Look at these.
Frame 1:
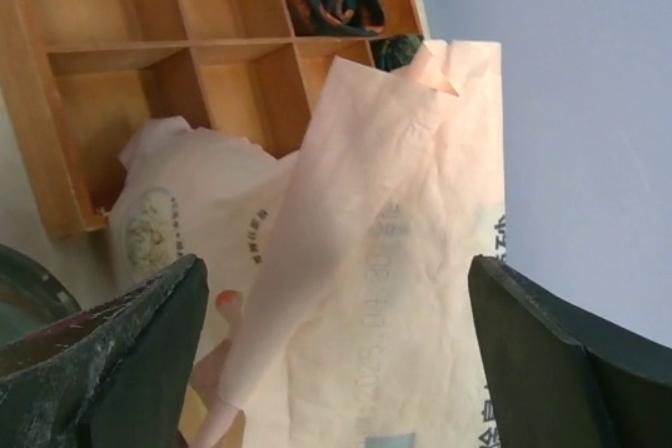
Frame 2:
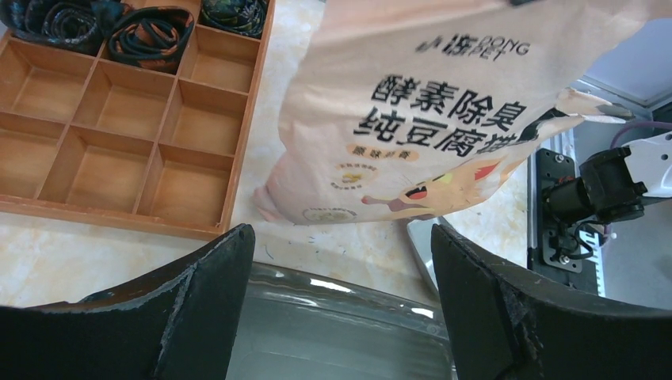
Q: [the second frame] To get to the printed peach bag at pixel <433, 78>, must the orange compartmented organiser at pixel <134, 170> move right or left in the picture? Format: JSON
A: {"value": "right"}
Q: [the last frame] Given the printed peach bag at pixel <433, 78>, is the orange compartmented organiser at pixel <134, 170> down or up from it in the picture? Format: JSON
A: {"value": "down"}
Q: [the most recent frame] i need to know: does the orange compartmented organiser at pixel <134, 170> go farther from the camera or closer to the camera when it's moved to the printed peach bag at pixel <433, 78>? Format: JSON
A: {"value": "closer"}
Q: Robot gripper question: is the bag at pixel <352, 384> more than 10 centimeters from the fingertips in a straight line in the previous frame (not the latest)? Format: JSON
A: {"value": false}
